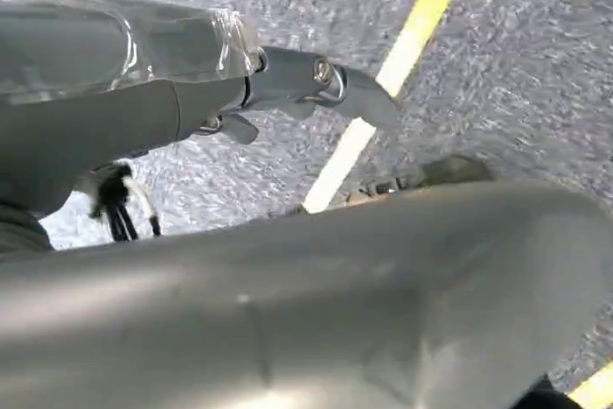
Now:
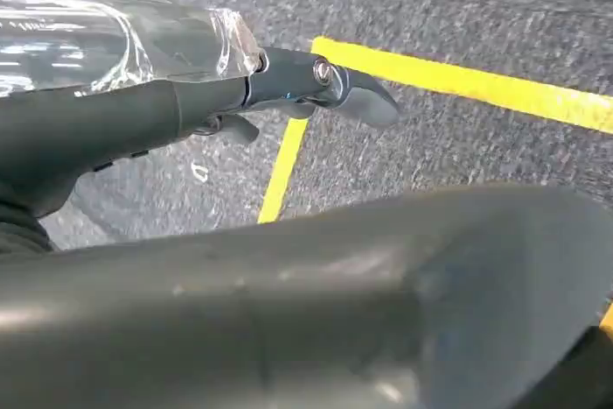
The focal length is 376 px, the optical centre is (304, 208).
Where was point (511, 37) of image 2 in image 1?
out of view
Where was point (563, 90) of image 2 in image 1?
out of view
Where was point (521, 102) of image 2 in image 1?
out of view
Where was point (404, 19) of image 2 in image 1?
out of view
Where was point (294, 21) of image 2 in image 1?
out of view
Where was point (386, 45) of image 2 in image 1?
out of view
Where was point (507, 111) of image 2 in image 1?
out of view
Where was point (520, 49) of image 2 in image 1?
out of view
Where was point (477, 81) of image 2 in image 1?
out of view
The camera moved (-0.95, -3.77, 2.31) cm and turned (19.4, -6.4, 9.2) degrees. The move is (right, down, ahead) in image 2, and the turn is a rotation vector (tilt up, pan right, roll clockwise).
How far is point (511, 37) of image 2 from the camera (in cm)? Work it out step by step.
In image 1: out of view, so can't triangulate
Depth: about 48.8 cm
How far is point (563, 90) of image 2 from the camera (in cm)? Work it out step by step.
In image 1: out of view, so can't triangulate
Depth: about 45.8 cm
